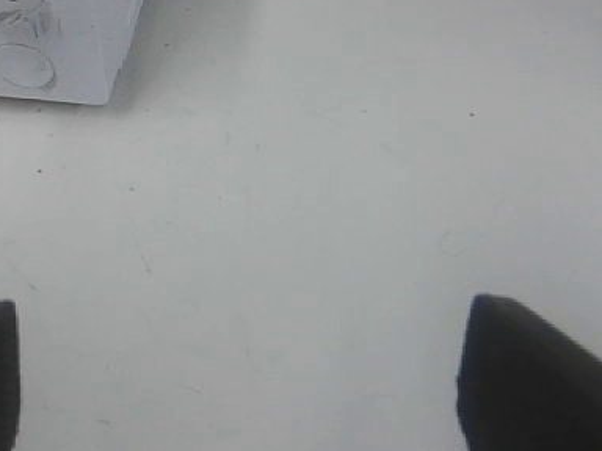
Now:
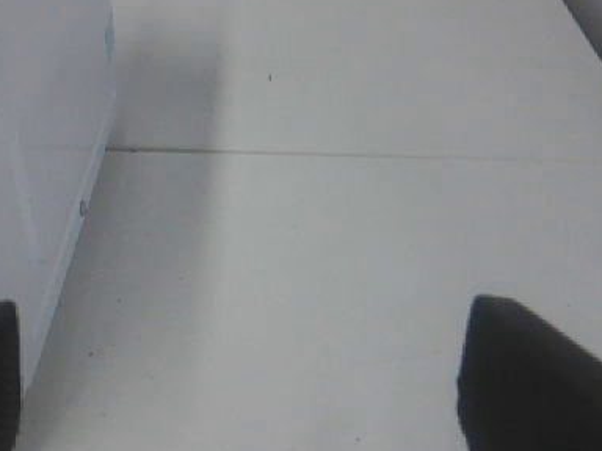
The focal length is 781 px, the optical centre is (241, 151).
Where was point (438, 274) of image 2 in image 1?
[443, 6]
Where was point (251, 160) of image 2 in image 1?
out of view
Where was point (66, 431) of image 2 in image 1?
[151, 94]
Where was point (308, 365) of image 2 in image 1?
[331, 63]
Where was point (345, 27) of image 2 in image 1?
out of view
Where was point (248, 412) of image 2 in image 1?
[284, 91]
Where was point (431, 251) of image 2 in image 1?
out of view
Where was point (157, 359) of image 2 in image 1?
[217, 53]
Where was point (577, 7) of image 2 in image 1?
out of view
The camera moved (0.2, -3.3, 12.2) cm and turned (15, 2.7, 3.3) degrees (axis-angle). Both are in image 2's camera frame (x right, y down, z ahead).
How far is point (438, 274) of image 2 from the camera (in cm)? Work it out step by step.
Match in image 1: (443, 6)
Lens distortion: small
With the camera's turn undone = (443, 6) rotated by (-15, -2.7, -3.3) degrees = (399, 203)
Disparity in y = 203 - 274 = -71 px
Pixels from centre = 203 - 151 = 52 px
Depth = (focal length × move down - pixels from centre × move ahead) / disparity = (781 × (-3.3) - 52 × 12.2) / (-71) = (-2577.3 - 634.4) / (-71) = -3211.7 / (-71) = 45.2 cm
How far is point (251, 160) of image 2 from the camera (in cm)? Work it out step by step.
Match in image 1: out of view, so can't triangulate
Estimated depth ≈ 53.7 cm
